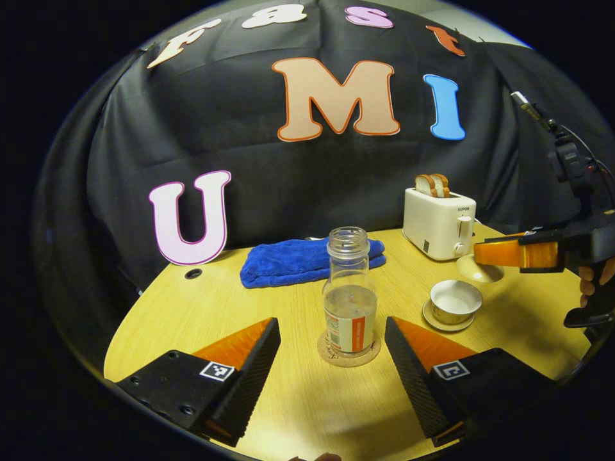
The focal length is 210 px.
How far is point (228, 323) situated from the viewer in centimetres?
29.1

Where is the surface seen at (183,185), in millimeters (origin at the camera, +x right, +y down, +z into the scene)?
(-362, -146, 503)

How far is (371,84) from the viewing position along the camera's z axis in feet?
1.38

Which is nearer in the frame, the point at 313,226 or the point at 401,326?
the point at 401,326

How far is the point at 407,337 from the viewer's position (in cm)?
9.9

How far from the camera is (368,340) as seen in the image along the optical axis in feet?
0.64

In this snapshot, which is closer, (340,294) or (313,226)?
(340,294)

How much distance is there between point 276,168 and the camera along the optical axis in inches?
20.39

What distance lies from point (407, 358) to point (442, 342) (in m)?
0.03

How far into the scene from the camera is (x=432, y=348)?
8.1 cm

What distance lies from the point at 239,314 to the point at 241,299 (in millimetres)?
45

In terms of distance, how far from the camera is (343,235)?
168 millimetres

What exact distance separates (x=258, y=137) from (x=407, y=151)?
1.417 feet

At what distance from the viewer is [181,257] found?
498 millimetres

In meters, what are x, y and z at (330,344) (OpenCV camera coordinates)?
(0.024, 0.157, 0.212)

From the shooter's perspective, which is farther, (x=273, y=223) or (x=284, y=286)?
(x=273, y=223)

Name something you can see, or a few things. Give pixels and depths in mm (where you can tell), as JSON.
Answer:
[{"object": "folded blue towel", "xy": [302, 261], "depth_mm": 426}, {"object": "white teacup lid", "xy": [481, 271]}, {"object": "white toaster", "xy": [439, 223], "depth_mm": 370}, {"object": "round cork coaster", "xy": [334, 358], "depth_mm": 208}, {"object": "round wooden table", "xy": [193, 319], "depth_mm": 296}]

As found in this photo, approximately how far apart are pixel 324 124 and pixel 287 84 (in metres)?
0.17
